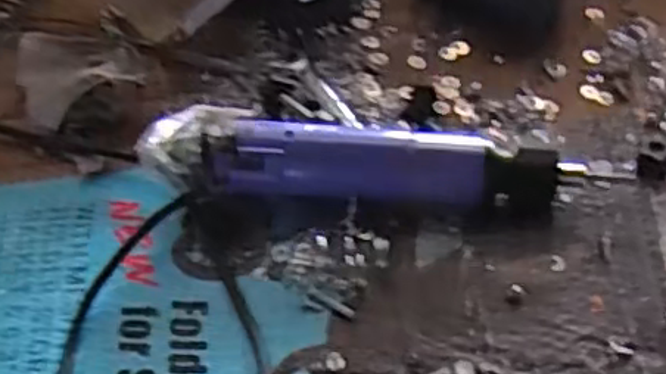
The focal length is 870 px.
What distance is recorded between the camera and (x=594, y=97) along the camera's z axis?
573mm

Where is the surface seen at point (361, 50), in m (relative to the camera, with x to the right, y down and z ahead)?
(0.021, -0.095, 0.628)

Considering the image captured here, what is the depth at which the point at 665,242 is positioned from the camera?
19.12 inches

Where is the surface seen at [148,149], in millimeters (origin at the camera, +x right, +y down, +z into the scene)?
(-105, -20, 514)

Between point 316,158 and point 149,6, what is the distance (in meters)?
0.218

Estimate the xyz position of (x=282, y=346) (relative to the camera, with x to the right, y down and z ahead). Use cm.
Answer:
(-2.7, 8.6, 46.6)

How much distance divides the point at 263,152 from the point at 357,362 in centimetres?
13.4

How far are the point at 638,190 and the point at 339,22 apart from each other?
246 millimetres

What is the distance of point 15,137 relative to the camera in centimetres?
60.1

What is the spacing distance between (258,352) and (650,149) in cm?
26.7

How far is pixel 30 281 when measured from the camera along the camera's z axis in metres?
0.519

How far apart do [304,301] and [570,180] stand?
166 millimetres

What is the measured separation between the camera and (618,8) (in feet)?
2.074

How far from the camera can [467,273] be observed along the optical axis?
486 mm

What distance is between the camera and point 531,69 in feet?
1.948

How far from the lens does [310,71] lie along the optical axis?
61.2cm

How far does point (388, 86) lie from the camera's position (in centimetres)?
60.2

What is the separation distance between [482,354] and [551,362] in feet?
0.120
